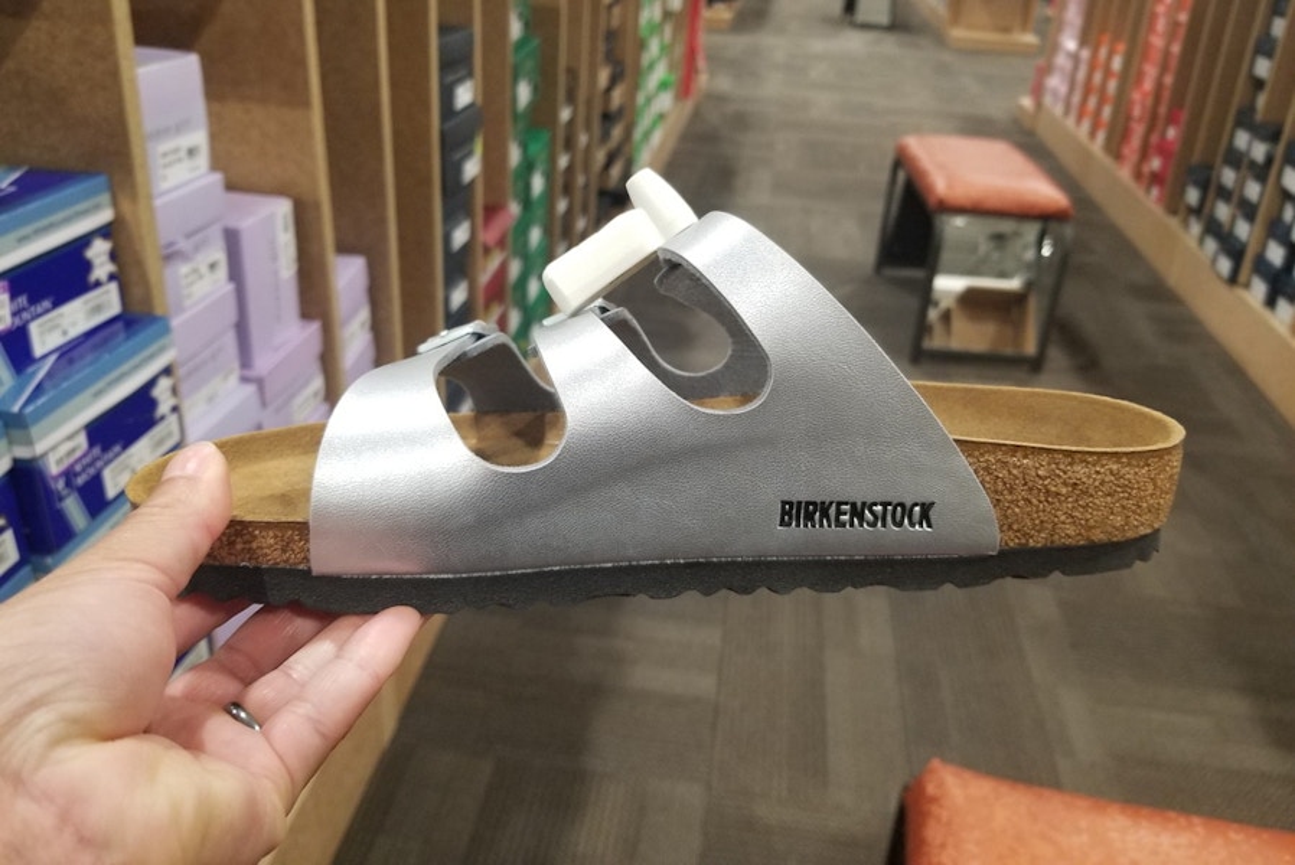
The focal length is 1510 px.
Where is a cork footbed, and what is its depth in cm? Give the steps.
Location: (992, 427)
Edges: (127, 492), (1180, 456)
Span in the image = sqrt((1180 - 127)^2 + (492 - 456)^2) = 1054 px
Actual span: about 25.8 cm
Distance = focal length * actual span / span in the image = 1510 * 25.8 / 1054 = 37.0 cm
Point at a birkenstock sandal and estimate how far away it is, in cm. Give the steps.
Location: (682, 456)
Edges: (134, 477), (1180, 441)
Span in the image = sqrt((1180 - 134)^2 + (477 - 441)^2) = 1047 px
Actual span: about 25.2 cm
Distance = focal length * actual span / span in the image = 1510 * 25.2 / 1047 = 36.3 cm
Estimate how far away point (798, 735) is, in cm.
59.0
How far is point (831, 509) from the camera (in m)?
0.368
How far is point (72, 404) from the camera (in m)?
0.401
